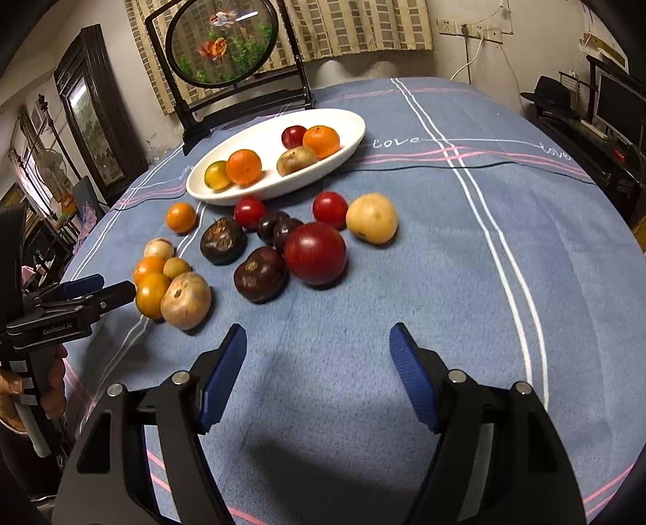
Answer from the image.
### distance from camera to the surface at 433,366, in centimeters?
8 centimeters

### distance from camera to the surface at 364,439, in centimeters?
10 centimeters

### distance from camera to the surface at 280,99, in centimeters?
51 centimeters

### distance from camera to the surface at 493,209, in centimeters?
18 centimeters

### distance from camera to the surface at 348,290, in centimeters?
16 centimeters

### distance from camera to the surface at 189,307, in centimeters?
16 centimeters

